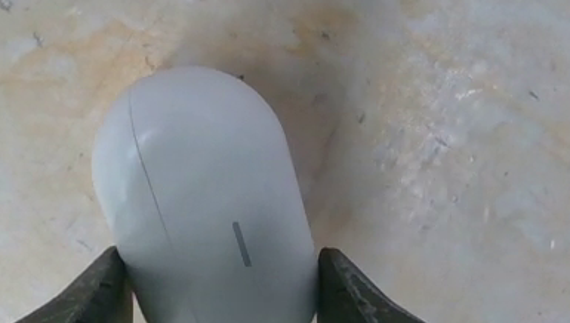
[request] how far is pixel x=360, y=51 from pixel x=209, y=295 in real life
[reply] Just about 65 millimetres.
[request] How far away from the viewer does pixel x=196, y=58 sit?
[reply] 148 millimetres from the camera.
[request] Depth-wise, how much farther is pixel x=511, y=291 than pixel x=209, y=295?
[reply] Depth difference is 40 millimetres.
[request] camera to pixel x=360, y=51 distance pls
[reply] 147 millimetres from the camera.
